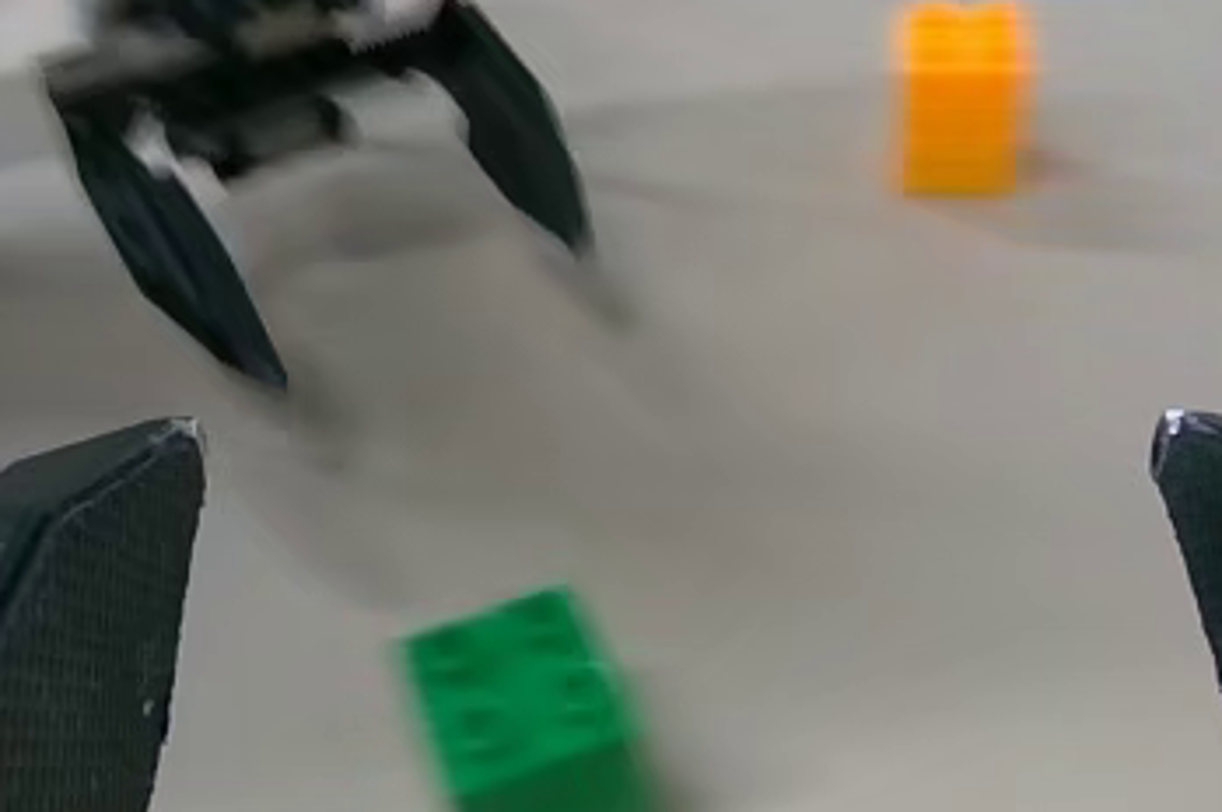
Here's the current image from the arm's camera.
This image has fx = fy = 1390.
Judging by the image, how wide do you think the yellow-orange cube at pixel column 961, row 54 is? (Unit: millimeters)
31mm
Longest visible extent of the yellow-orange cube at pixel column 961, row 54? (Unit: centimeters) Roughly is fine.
5cm
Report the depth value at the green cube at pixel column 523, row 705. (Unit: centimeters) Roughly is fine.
20cm
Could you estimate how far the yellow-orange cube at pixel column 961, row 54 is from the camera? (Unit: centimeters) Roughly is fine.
34cm
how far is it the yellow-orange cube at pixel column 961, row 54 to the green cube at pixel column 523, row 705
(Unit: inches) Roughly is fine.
8in
